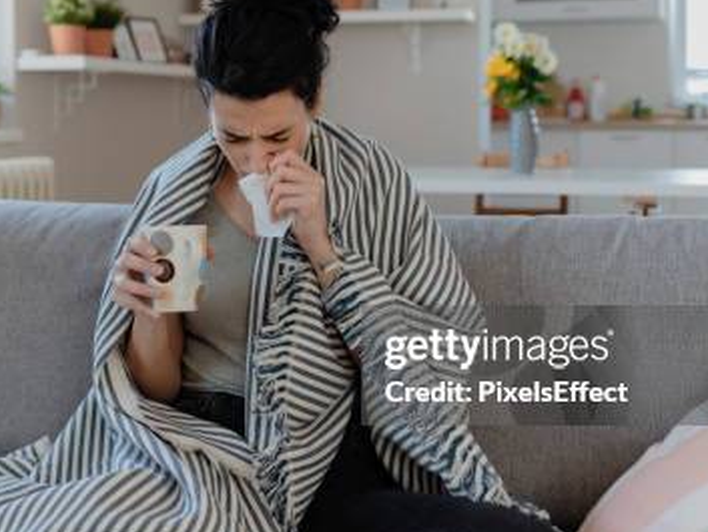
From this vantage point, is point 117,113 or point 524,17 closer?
point 117,113

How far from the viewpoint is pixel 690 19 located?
7304 mm

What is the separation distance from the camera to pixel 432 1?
5318mm

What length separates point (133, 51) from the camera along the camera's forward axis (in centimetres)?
458

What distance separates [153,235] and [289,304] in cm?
23

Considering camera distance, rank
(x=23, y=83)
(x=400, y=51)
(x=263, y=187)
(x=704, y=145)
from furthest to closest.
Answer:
(x=704, y=145)
(x=400, y=51)
(x=23, y=83)
(x=263, y=187)

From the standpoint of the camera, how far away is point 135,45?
4.61 meters

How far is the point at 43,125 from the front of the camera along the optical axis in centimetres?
428

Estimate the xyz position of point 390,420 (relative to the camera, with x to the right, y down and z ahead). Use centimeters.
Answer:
(5, 20, 168)

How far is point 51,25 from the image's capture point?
4.12 meters

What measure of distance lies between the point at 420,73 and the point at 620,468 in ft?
12.3

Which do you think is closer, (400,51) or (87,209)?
(87,209)

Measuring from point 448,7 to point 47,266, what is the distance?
3544 millimetres

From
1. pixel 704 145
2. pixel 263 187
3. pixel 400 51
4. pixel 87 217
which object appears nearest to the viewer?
pixel 263 187

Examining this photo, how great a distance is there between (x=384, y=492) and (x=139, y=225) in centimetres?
50

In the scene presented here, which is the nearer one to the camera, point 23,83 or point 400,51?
point 23,83

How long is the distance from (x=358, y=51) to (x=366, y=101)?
21 cm

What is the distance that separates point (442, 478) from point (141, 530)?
1.32 ft

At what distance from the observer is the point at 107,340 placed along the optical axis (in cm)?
170

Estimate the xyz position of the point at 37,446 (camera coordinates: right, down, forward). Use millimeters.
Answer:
(-443, 253, 1815)

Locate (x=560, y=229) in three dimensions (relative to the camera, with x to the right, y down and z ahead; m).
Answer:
(0.29, -0.05, 1.89)

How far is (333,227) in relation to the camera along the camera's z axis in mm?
1687

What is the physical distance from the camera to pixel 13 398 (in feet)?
6.43
